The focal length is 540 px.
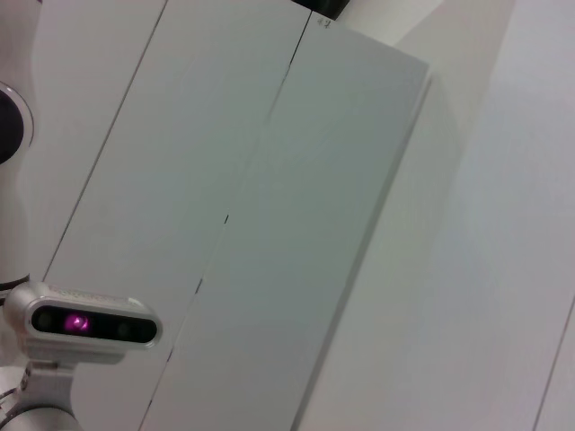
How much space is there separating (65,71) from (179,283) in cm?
62.1

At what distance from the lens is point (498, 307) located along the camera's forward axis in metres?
0.831

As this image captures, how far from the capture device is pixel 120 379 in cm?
142.9

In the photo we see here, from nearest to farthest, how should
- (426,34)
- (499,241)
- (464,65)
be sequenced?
(499,241), (464,65), (426,34)

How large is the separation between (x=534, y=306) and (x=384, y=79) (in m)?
0.908

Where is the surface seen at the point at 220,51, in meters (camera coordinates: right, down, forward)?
(-0.195, -0.444, 1.460)

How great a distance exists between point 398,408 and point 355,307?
0.406 metres

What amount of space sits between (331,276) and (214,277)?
31.6 cm

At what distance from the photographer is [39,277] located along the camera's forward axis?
140.5 centimetres

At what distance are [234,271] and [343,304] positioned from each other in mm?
309

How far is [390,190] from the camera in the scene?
1.459 metres

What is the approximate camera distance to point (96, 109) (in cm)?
142.4

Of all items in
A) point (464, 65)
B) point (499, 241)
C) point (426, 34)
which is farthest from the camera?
point (426, 34)

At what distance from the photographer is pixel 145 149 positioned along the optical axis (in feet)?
4.718

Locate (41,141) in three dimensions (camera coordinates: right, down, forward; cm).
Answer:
(-64.6, -19.6, 141.0)

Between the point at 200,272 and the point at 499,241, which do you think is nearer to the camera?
the point at 499,241

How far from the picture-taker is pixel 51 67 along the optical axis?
4.618 ft

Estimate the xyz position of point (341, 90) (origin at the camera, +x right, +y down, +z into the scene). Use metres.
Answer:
(0.133, -0.350, 1.496)

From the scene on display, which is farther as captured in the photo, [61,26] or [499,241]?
[61,26]

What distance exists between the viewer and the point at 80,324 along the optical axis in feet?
0.997

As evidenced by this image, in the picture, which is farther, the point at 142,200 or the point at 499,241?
the point at 142,200

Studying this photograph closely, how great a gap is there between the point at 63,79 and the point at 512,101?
1082 mm

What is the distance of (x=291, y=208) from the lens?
1.476m
